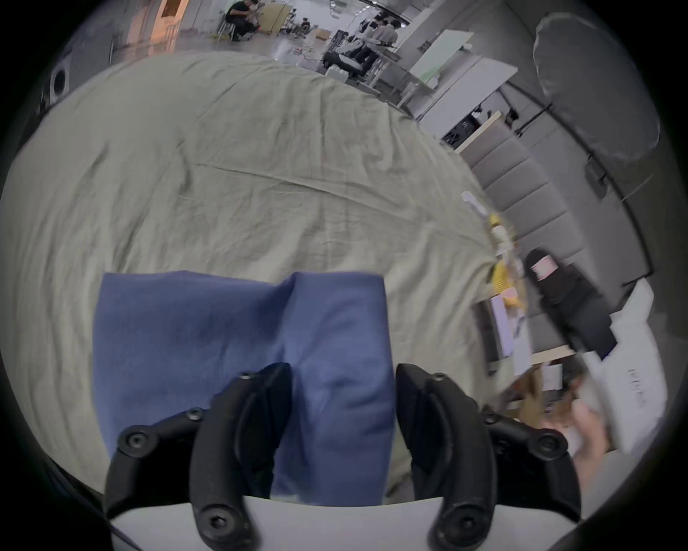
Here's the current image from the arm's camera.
the surface at (215, 207) range from camera: 16.5 centimeters
distance from camera to the surface at (290, 199): 21.2 centimeters
lens-to-surface at (443, 241) distance: 35.9 centimeters
the surface at (318, 122) observed depth: 31.2 centimeters
the surface at (298, 164) vs the surface at (400, 134) closest: the surface at (298, 164)
the surface at (400, 134) to the surface at (443, 241) dist: 39.3 centimeters
the surface at (350, 218) range from camera: 24.9 centimeters
the surface at (215, 207) to the surface at (318, 122) dist: 27.9 centimeters
